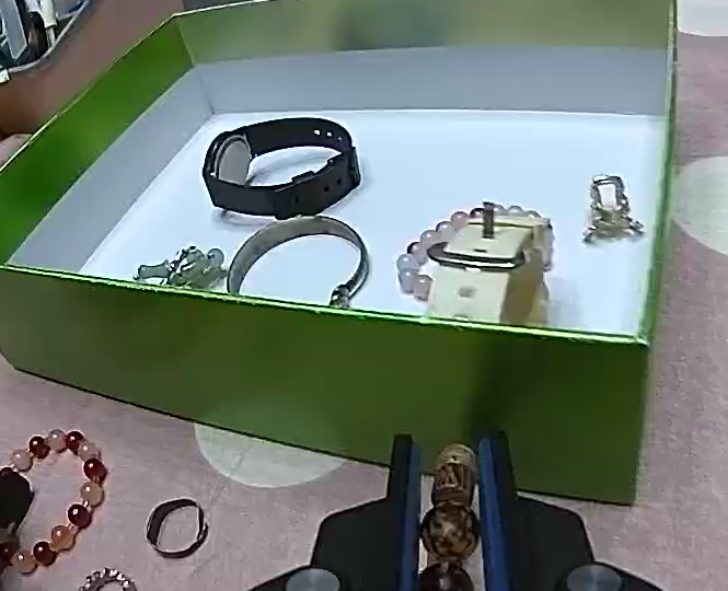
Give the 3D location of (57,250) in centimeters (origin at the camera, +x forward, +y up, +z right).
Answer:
(31.0, 2.1, -15.3)

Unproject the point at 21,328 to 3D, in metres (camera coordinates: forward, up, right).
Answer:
(0.244, -0.014, -0.137)

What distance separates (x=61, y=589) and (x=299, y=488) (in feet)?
0.311

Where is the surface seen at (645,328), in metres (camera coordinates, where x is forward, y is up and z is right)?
(0.125, -0.007, 0.055)

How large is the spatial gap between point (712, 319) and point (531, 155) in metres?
0.120

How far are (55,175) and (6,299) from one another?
3.78 inches

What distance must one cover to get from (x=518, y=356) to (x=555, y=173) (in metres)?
0.166

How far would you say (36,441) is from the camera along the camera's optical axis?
24.5 cm

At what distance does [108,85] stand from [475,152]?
0.636ft

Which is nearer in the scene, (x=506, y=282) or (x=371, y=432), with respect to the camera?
(x=506, y=282)

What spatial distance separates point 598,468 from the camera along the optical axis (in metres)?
0.162

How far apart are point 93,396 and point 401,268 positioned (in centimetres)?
13.8

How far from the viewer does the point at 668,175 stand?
156 mm

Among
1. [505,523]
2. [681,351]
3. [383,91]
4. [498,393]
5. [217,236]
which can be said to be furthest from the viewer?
[383,91]

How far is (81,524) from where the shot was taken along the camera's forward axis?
217mm

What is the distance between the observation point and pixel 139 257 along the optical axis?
0.319 m

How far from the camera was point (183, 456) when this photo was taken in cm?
23.0

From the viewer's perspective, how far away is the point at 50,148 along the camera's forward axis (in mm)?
298

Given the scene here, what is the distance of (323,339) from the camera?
0.531 feet

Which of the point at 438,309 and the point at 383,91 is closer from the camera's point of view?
the point at 438,309

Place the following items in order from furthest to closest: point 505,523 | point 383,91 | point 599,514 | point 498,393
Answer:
point 383,91 > point 599,514 > point 498,393 > point 505,523

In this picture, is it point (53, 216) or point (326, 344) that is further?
point (53, 216)

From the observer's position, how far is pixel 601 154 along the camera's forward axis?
28.3cm
